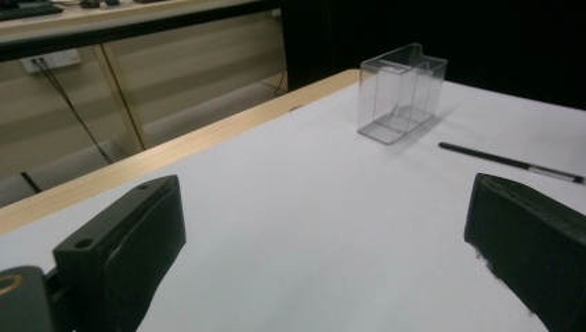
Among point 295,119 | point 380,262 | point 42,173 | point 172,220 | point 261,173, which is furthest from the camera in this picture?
point 42,173

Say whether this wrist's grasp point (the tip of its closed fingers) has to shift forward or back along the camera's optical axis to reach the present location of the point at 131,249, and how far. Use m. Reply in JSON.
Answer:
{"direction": "back", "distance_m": 0.051}

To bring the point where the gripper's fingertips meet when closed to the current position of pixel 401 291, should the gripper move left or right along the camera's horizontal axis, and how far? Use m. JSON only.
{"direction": "right", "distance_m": 0.076}

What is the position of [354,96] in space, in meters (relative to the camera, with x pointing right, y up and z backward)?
(0.111, 0.129, -0.549)

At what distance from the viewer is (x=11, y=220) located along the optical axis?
36.1cm

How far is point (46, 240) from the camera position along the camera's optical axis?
30.2 centimetres

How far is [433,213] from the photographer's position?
302mm

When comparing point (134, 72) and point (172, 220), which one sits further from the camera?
point (134, 72)

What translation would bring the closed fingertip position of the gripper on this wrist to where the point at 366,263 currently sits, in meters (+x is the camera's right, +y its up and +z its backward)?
(0.054, -0.077, -0.146)

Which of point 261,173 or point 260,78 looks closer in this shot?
point 261,173

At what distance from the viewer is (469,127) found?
43.4 centimetres

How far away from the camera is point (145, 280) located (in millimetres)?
69

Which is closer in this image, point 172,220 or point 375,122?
point 172,220

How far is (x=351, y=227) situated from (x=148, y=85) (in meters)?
1.415

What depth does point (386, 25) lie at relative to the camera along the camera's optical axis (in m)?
1.191

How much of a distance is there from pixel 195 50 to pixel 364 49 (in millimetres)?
824

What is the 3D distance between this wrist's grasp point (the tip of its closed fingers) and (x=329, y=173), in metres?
0.256

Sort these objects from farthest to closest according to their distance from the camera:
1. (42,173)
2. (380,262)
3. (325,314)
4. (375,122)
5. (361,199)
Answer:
(42,173), (375,122), (361,199), (380,262), (325,314)

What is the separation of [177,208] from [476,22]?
108.9 cm

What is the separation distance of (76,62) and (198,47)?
0.533 metres

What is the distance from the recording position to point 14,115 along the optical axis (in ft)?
3.619

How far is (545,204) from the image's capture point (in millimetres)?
72

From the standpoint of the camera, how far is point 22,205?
382 mm

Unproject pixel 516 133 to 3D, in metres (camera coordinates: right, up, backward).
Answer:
(0.310, 0.046, -0.415)

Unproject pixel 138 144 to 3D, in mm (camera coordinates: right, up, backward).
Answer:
(-772, 109, -1490)

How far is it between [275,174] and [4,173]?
134.6 cm

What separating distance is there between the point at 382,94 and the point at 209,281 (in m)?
0.296
